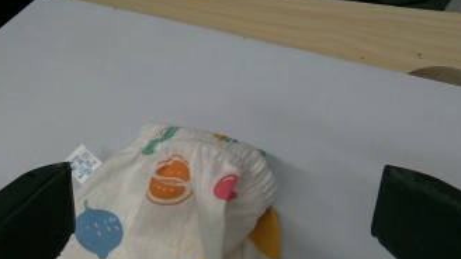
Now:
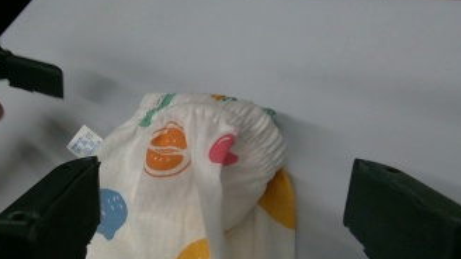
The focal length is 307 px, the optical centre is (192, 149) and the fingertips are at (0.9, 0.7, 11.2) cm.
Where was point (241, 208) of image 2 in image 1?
[234, 239]
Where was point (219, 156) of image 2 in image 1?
[224, 194]
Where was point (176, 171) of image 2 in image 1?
[177, 200]
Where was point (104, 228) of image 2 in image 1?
[98, 248]
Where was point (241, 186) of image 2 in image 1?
[236, 220]
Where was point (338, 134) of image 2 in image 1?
[321, 180]
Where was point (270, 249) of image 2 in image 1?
out of view
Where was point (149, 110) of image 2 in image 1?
[152, 139]
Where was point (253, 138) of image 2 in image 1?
[251, 178]
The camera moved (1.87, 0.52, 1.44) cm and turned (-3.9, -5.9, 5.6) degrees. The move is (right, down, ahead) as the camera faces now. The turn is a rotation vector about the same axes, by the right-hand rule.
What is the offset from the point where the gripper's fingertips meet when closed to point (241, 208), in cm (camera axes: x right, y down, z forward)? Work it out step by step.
Match in image 1: (234, 239)
Lens distortion: small
Corrected for the turn = (234, 239) rotated by (3.9, 5.9, -5.6) degrees = (273, 212)
Disparity in x = 273 − 241 = 32 px
Pixels from centre = 273 − 192 = 81 px
Depth = (focal length × move right − pixels from centre × move ahead) ÷ disparity = (307 × 1.87 − 81 × 1.44) ÷ 32 = (574.09 − 116.64) ÷ 32 = 457.45 ÷ 32 = 14.3 cm
Right of the camera = (x − centre x) × depth ÷ focal length = (241 − 192) × 14.3 ÷ 307 = 2.3 cm
Down from the camera = (y − centre y) × depth ÷ focal length = (208 − 149) × 14.3 ÷ 307 = 2.7 cm
From the fingertips = (right, down, depth) − fingertips = (2.3, 2.7, 14.3) − (0.9, 0.7, 11.2) = (1.4, 2.0, 3.1) cm
Would the fingertips close on that exact spot? no
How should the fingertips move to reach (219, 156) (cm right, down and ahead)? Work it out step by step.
Match in image 1: (224, 194)
Lens distortion: small
Corrected for the turn = (224, 194) rotated by (3.9, 5.9, -5.6) degrees = (259, 169)
Disparity in x = 259 − 219 = 40 px
Pixels from centre = 259 − 192 = 67 px
Depth = (focal length × move right − pixels from centre × move ahead) ÷ disparity = (307 × 1.87 − 67 × 1.44) ÷ 40 = (574.09 − 96.48) ÷ 40 = 477.61 ÷ 40 = 11.9 cm
Right of the camera = (x − centre x) × depth ÷ focal length = (219 − 192) × 11.9 ÷ 307 = 1.0 cm
Down from the camera = (y − centre y) × depth ÷ focal length = (156 − 149) × 11.9 ÷ 307 = 0.3 cm
From the fingertips = (right, down, depth) − fingertips = (1.0, 0.3, 11.9) − (0.9, 0.7, 11.2) = (0.1, -0.4, 0.7) cm
Would the fingertips close on that exact spot? maybe
